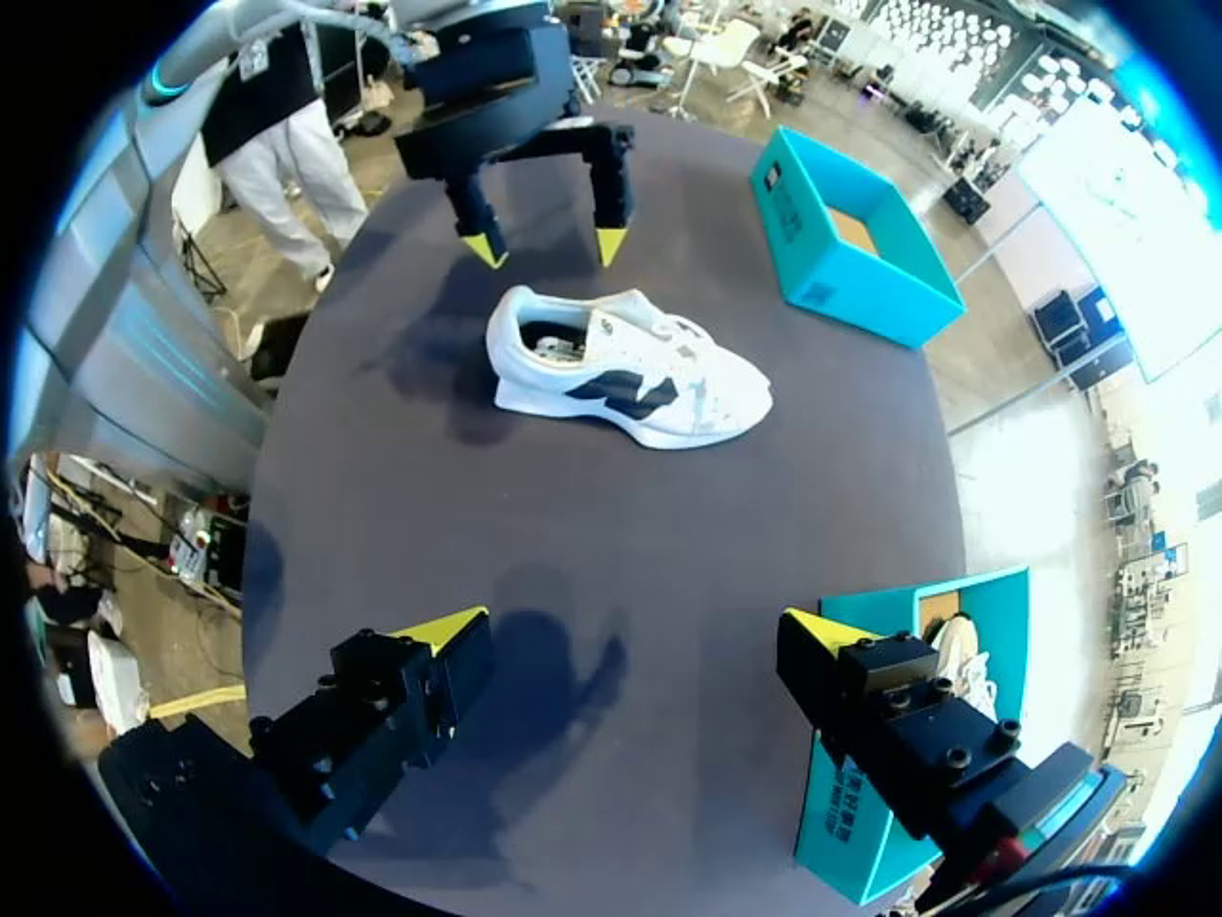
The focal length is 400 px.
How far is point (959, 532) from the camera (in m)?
0.495
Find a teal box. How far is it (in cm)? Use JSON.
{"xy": [898, 295], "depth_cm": 46.1}
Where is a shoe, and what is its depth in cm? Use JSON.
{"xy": [631, 363], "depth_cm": 32.6}
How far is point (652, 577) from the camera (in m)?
0.372
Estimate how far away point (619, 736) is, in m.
0.319
